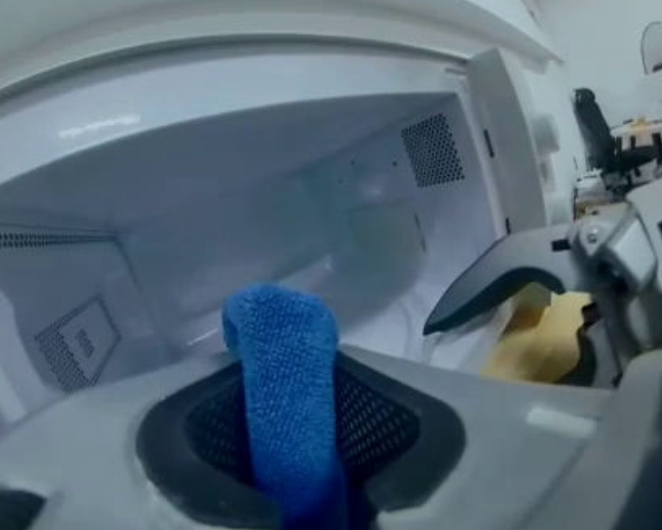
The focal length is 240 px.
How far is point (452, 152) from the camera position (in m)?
0.181

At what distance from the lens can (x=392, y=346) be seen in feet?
0.670

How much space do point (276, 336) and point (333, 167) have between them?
27.6cm

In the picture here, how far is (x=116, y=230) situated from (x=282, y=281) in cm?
24.8

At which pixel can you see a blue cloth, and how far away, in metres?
[284,377], 0.078 metres

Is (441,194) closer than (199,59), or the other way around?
(199,59)

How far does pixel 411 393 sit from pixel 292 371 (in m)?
0.037

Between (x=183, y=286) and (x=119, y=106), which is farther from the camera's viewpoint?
(x=183, y=286)

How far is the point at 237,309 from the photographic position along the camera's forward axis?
0.257ft

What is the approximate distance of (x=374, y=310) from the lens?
265 millimetres

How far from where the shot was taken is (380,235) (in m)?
0.294

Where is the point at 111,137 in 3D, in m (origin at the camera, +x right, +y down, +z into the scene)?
(-0.065, -0.036, 0.050)

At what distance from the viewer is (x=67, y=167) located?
49mm

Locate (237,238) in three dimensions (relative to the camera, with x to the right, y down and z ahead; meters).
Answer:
(-0.134, -0.036, 0.336)

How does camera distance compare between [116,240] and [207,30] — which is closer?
[207,30]

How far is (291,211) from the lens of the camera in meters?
0.371

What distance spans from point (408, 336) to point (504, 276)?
9.7 cm

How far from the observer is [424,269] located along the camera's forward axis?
0.263 m

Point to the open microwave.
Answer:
[263, 180]
